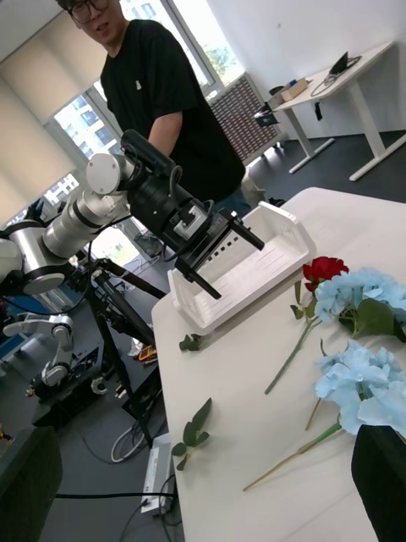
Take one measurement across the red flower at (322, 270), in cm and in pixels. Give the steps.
True size ~ 7.6 cm
Edges: (307, 279), (341, 259)
Size in pixels = sqrt((341 - 307)**2 + (279 - 259)**2) = 39 px
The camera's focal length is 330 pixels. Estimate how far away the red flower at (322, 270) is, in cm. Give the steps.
Distance = focal length * true size / size in pixels = 330 * 7.6 / 39 = 64.3 cm
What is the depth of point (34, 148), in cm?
403.1
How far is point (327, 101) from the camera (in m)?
3.332
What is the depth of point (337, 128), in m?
3.506
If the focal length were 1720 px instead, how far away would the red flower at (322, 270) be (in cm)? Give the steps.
Distance = focal length * true size / size in pixels = 1720 * 7.6 / 39 = 335.2 cm
